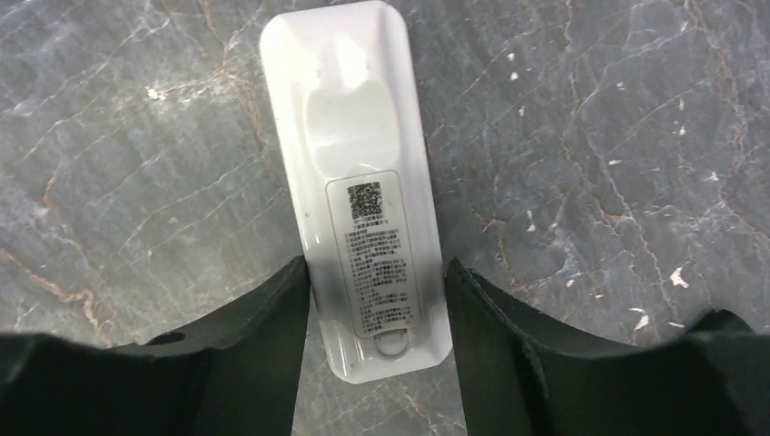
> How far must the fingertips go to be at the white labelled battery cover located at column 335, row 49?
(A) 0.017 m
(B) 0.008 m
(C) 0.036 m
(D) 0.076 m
D
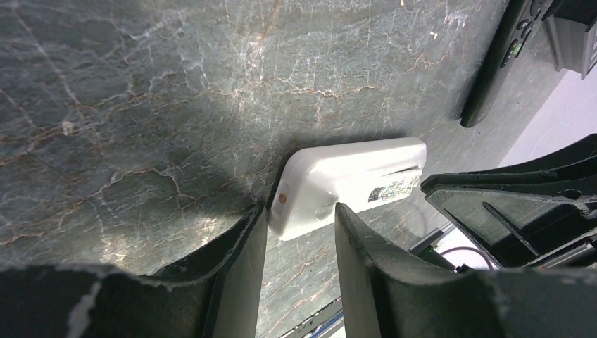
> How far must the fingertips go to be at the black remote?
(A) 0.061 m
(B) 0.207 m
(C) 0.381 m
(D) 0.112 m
B
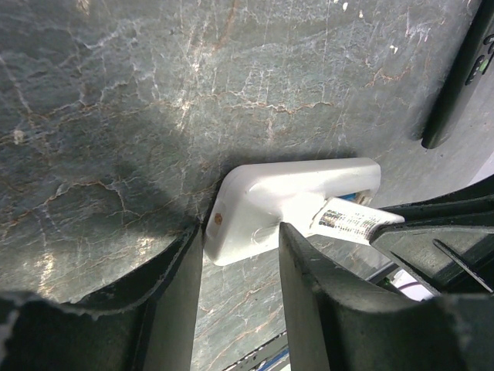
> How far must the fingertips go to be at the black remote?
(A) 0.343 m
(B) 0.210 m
B
